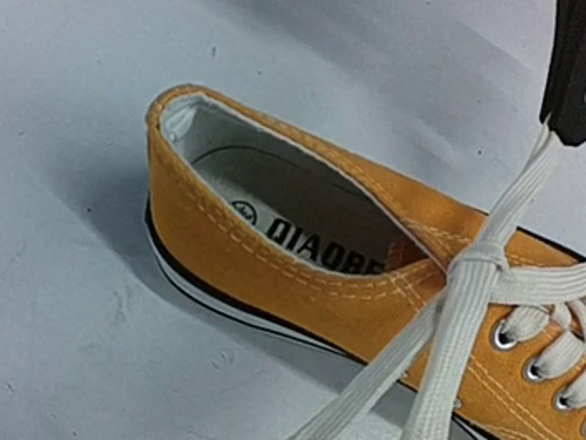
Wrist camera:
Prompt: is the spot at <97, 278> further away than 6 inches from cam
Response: yes

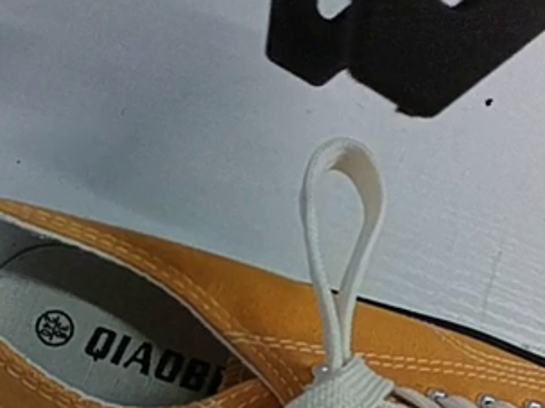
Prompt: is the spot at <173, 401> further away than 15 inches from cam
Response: no

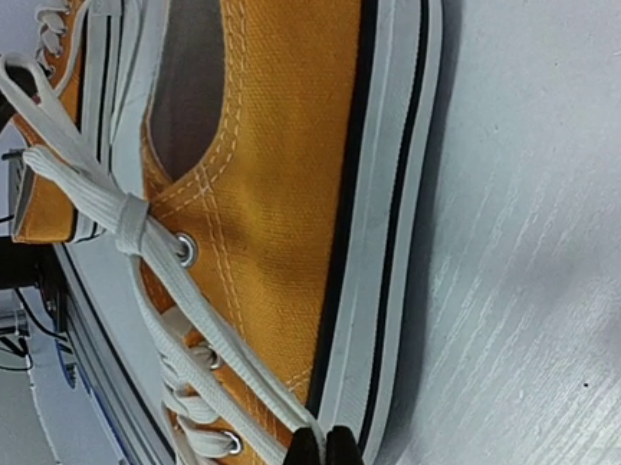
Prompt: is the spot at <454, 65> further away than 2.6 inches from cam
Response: yes

